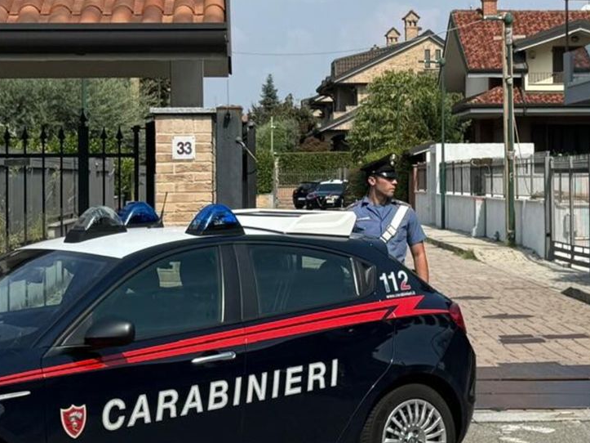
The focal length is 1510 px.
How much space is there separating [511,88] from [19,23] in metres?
28.8

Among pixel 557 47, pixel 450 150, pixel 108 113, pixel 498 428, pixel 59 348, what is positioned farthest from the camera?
pixel 557 47

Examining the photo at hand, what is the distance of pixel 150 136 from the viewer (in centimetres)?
1384

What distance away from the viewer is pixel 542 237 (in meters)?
33.0

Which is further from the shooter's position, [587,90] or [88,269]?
[587,90]

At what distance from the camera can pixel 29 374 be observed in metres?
7.16

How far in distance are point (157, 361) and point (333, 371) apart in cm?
105

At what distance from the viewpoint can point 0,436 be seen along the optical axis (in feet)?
23.0

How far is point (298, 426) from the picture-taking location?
7.98 m

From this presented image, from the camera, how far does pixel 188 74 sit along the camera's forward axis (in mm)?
13406

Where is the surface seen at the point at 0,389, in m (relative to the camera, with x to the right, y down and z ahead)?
(-1.35, 0.77, 7.03)

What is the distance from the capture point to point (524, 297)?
23.4 meters

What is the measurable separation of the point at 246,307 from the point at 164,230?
30.6 inches

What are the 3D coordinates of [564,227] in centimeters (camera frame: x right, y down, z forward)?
(561, 12, 3133)

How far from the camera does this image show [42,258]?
8.30 metres

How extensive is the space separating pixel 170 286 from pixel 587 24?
184 ft

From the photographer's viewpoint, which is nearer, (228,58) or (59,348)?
(59,348)

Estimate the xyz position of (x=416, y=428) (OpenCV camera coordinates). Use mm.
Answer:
(681, 1160, 8448)

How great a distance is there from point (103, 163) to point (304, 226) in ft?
17.6

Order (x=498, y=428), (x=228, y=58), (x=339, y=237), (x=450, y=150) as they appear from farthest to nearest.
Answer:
(x=450, y=150)
(x=228, y=58)
(x=498, y=428)
(x=339, y=237)

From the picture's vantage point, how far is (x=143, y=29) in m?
12.5

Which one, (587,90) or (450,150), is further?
(450,150)

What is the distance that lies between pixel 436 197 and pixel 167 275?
143 ft
